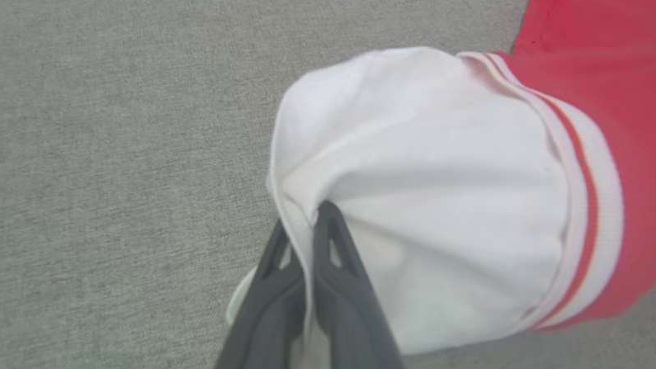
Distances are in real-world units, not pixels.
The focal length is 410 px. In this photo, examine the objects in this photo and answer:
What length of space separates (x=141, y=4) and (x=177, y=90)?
8.2 centimetres

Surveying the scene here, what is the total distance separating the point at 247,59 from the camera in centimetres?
21.9

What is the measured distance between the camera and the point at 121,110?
7.65 inches

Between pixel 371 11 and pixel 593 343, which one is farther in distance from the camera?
pixel 371 11

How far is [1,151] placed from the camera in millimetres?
177

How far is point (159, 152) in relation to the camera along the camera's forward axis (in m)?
0.183

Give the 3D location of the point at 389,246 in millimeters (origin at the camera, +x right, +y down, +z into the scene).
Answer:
(17, 16, 109)

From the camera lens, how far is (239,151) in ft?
0.613

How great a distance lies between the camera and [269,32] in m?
0.233

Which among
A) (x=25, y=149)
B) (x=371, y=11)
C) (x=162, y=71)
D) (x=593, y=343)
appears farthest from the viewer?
(x=371, y=11)

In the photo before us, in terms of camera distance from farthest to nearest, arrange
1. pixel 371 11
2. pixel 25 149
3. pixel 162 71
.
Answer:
1. pixel 371 11
2. pixel 162 71
3. pixel 25 149

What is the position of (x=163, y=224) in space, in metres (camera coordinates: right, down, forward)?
(-0.067, 0.016, 0.165)

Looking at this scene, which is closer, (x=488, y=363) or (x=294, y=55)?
(x=488, y=363)

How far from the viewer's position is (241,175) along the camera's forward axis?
18.0 centimetres

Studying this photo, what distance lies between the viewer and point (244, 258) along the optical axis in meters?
0.160

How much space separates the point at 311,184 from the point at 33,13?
23.8 cm

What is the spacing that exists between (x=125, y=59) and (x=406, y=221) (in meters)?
0.184

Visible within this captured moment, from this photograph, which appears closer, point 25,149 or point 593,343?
point 593,343

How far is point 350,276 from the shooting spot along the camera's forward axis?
77 mm

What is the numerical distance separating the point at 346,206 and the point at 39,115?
16.9 cm

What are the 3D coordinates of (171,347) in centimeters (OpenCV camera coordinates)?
(-5.5, 5.8, 14.3)

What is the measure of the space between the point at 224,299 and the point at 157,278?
2.7 cm

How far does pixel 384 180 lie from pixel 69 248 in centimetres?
12.9
